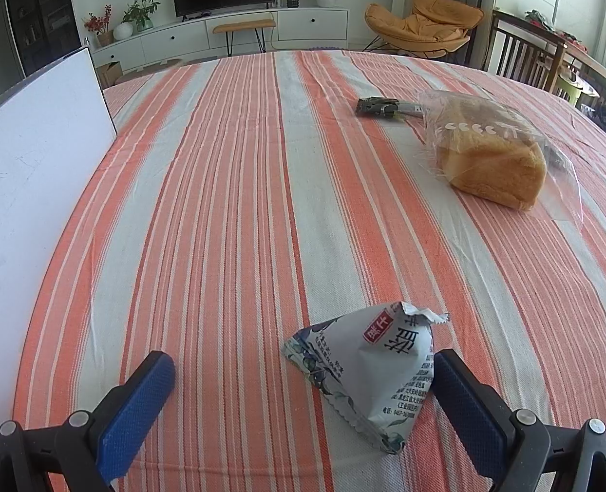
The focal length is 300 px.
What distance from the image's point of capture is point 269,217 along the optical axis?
16.2cm

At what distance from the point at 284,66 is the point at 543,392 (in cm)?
41.2

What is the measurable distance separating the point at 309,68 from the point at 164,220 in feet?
0.931

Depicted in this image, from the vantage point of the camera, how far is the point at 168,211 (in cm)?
16.7

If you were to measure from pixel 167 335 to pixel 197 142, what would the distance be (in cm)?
15.8

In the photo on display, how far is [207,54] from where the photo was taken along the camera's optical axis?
2.072 metres

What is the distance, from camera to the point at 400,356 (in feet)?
0.280

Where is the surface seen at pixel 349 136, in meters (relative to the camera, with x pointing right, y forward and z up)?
(0.036, 0.218, 0.084)

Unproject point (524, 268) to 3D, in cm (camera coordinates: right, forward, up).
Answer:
(12.8, 13.9, -1.0)

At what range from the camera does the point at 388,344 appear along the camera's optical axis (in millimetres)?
86

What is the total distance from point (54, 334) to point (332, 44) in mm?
2729

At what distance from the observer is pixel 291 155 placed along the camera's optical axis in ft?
0.659

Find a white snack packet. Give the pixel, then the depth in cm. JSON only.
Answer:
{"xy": [369, 371], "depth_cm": 8.7}

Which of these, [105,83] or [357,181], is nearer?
[357,181]

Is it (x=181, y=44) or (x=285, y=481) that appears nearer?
(x=285, y=481)

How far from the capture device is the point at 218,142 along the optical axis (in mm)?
215

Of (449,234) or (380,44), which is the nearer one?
(449,234)

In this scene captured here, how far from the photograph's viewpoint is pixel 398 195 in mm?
174

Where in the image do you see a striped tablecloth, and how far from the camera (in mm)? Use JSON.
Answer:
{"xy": [223, 224], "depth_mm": 159}
